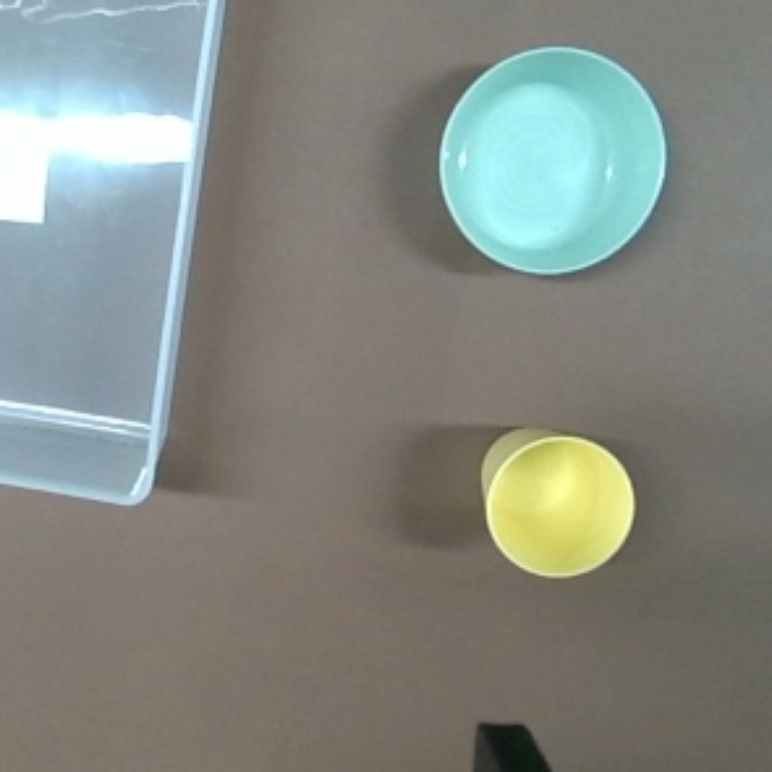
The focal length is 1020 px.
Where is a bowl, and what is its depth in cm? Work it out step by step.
Location: (556, 155)
Endpoints: (471, 241), (634, 78)
Size in pixels = sqrt((634 - 471)^2 + (241 - 78)^2) = 231 px
True size ≈ 12.1 cm
Distance from the camera = focal length * true size / size in pixels = 1020 * 12.1 / 231 = 53.4 cm
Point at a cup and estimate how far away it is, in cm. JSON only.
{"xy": [556, 490], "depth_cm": 60.1}
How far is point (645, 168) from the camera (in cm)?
55.6
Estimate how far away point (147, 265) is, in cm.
61.3
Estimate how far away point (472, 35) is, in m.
0.580
